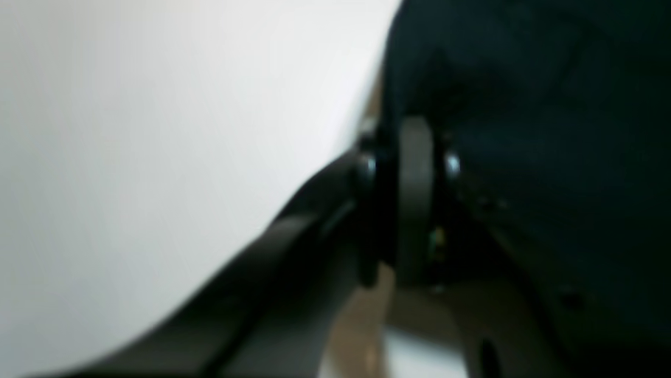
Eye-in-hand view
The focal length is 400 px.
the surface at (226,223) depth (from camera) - 7 inches
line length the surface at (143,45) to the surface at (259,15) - 2 inches
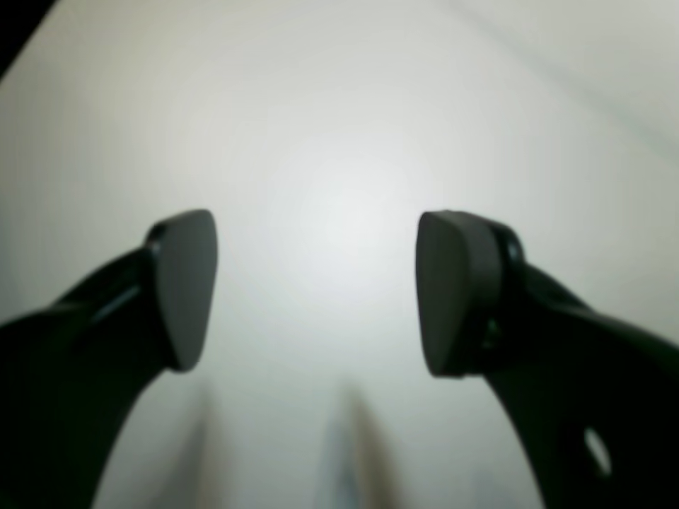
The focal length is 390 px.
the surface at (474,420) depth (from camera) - 9 inches
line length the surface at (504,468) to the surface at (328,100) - 10 inches
